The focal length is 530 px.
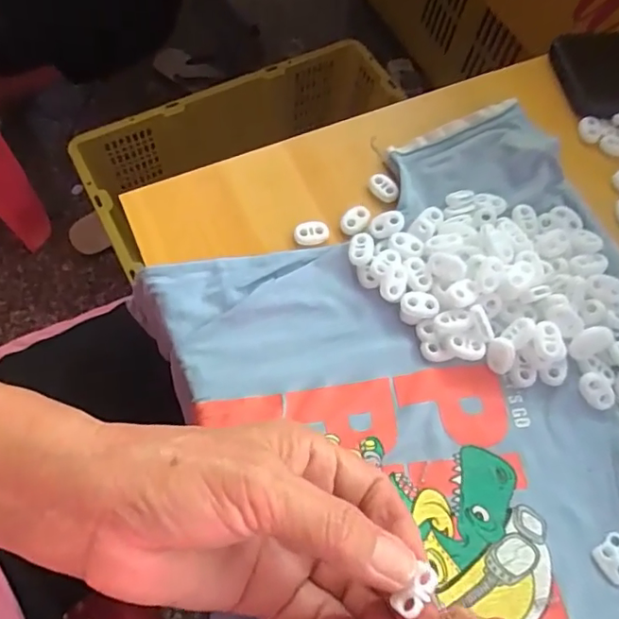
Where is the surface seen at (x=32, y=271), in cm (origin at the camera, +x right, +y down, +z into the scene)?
(-48.2, -6.6, 90.3)

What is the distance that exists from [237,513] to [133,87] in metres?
1.083

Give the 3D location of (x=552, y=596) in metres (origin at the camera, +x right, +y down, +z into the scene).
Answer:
(0.119, 0.141, 0.275)

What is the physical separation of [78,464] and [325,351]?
0.507 ft

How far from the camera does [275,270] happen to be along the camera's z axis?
1.073 ft

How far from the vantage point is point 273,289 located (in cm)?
32.2

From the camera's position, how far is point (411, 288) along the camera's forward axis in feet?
1.054

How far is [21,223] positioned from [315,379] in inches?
27.74

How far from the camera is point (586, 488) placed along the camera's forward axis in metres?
0.296

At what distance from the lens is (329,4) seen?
1.326m

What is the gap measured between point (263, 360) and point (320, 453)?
0.092 meters

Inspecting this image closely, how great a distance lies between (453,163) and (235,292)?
0.582 ft

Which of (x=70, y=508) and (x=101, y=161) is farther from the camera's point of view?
(x=101, y=161)

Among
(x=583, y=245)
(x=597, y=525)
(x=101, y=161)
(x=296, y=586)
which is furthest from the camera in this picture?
(x=101, y=161)

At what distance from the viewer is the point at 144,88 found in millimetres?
1073

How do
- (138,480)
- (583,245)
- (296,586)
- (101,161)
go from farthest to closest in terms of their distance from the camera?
(101,161), (583,245), (296,586), (138,480)

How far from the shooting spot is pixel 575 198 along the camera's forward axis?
0.367 metres

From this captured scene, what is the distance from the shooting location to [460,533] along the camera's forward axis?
284mm

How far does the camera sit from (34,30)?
701 millimetres

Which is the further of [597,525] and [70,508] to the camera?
[597,525]

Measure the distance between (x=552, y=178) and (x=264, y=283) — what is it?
21.1cm

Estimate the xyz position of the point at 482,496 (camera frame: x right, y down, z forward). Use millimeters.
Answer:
(91, 99, 291)
